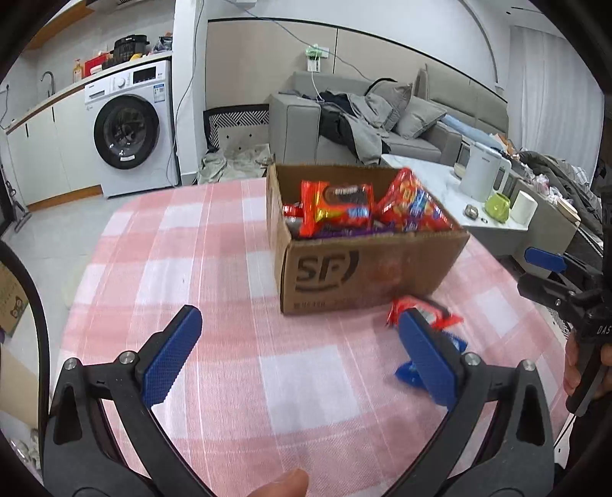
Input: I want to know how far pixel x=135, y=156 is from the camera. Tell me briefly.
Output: About 1.258 m from the camera.
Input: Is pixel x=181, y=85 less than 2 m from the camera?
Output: yes
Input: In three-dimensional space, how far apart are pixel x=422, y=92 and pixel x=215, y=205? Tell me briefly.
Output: Looks like 2.786 m.
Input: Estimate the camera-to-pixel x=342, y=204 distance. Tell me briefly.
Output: The camera is 0.222 m from pixel x=342, y=204.
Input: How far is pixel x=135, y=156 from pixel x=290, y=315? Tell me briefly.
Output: Roughly 1.631 m in a straight line.
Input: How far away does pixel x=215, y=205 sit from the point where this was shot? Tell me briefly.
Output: 0.444 m.
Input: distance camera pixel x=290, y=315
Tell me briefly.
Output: 0.263 m.
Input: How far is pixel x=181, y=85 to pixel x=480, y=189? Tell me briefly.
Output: I'd say 1.780 m.
